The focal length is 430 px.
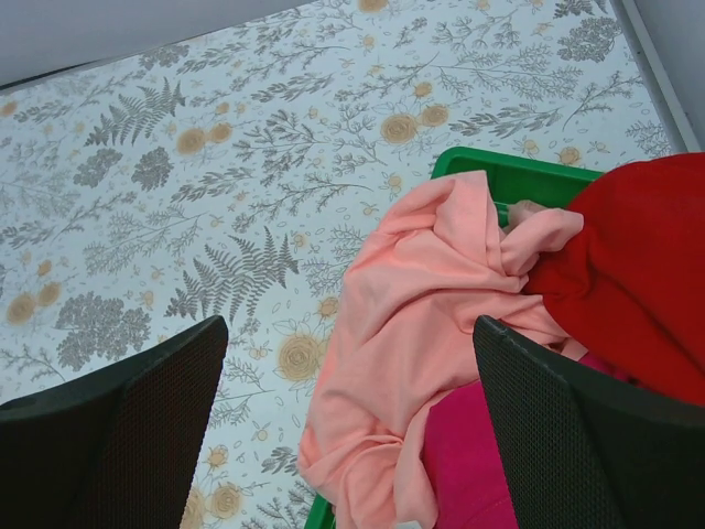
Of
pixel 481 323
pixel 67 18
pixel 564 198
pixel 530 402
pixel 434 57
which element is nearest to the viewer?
pixel 530 402

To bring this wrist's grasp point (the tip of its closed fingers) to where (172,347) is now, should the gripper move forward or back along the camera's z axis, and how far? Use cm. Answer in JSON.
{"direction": "back", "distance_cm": 4.0}

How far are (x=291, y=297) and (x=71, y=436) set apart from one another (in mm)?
368

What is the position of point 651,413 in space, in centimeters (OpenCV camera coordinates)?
(4.7, 2.3, 6.7)

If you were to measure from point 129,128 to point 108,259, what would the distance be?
0.621 feet

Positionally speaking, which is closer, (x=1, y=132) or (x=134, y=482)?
(x=134, y=482)

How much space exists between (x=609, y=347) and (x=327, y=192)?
31.2 centimetres

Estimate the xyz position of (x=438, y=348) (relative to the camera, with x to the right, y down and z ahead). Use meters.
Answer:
(0.059, 0.054, 0.297)

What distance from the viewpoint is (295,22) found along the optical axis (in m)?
0.56

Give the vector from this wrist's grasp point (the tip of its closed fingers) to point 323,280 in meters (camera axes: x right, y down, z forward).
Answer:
(-0.028, -0.008, 0.284)

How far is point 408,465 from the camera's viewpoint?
260 mm

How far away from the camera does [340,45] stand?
0.53 meters

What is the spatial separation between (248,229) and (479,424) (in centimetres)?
32.6

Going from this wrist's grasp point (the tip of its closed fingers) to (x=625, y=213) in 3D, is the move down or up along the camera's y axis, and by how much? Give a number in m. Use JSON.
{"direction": "up", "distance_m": 0.052}

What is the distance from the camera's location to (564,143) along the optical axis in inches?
16.51

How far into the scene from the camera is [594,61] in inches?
17.37

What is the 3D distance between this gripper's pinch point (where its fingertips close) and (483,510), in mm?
139

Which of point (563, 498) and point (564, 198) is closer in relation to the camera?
point (563, 498)

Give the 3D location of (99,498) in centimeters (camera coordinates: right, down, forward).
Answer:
(-4.5, 4.0, 7.5)

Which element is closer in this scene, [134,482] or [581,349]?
[134,482]

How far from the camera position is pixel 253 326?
43.5 cm

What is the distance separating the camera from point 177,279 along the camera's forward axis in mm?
475

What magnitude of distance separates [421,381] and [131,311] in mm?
348

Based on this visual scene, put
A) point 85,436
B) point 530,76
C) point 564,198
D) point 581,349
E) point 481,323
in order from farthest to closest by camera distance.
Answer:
1. point 530,76
2. point 564,198
3. point 581,349
4. point 481,323
5. point 85,436

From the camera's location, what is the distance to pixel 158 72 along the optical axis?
598 mm

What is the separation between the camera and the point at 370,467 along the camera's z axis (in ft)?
0.95

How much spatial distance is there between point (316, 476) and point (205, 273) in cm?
25.9
